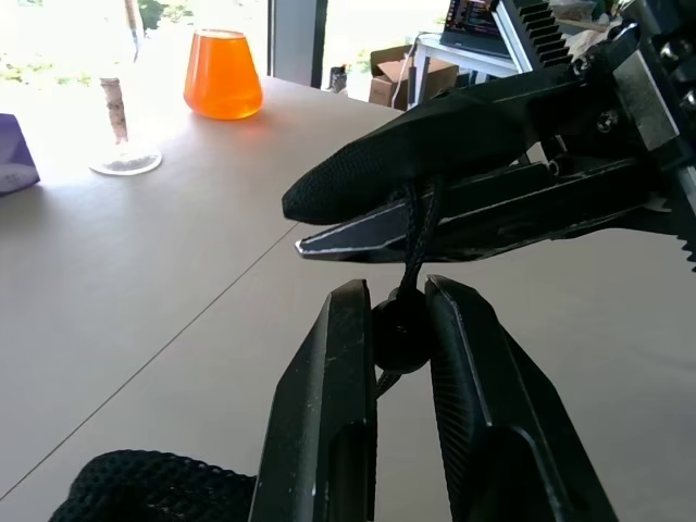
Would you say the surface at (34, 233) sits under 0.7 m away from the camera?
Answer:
Yes
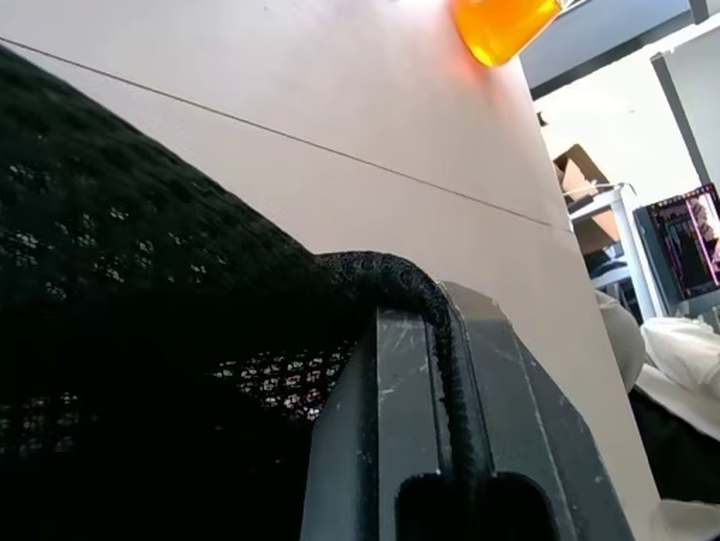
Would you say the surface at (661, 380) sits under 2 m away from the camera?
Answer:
Yes
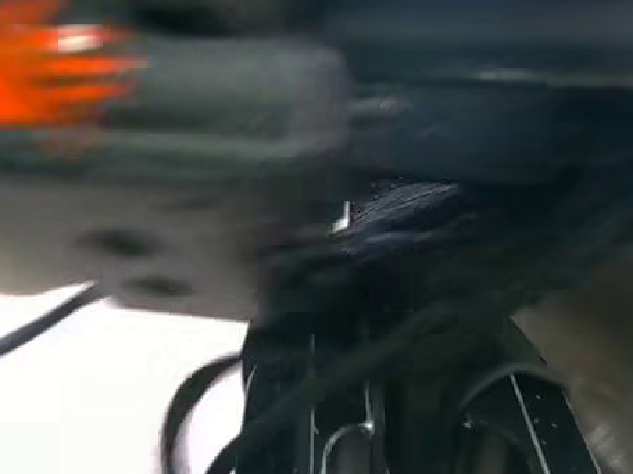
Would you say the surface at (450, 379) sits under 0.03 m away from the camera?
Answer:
No
